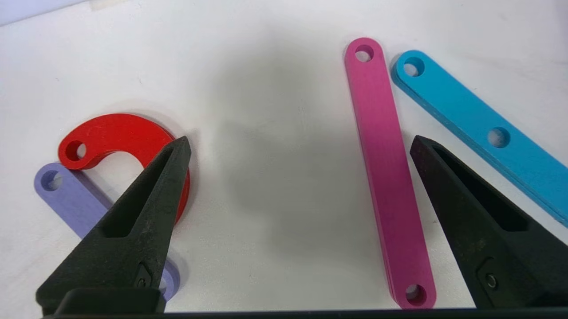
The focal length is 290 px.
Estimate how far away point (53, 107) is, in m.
0.150
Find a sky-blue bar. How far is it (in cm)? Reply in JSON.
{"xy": [479, 129], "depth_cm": 13.3}
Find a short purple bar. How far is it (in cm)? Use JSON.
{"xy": [71, 199], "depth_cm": 13.6}
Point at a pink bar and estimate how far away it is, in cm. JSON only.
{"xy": [386, 173], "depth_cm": 13.4}
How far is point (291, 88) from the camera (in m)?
0.147
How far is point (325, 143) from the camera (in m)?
0.142
